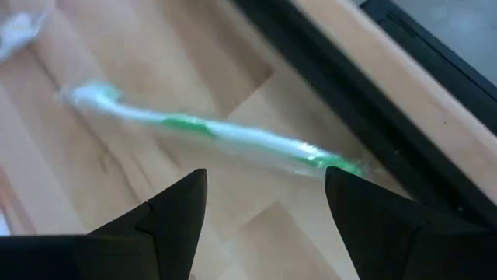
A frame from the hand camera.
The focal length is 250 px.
alignment move for the toothbrush at pixel (97, 94)?
Options: left: 11cm, up: 2cm | right: 11cm, down: 2cm | left: 11cm, down: 2cm | right: 11cm, up: 2cm
-> left: 11cm, up: 2cm
how far in front of the tool tip is the toothbrush at pixel (97, 94), along the approach
Options: 5cm | 8cm
-> 8cm
